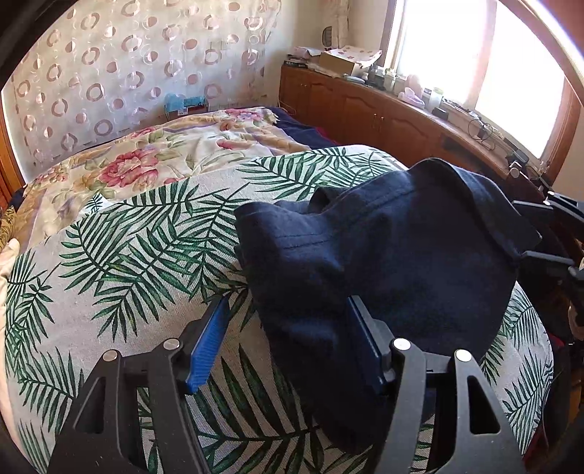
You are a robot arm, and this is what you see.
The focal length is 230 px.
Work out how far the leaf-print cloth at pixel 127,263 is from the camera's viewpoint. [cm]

13.7 cm

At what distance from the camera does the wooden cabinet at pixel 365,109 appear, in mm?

1165 mm

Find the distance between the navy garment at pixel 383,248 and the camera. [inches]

5.3 in

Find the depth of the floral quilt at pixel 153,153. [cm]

72.3 cm

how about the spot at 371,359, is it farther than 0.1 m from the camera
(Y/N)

N

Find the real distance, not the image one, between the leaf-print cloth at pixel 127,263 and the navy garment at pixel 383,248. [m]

0.180 m

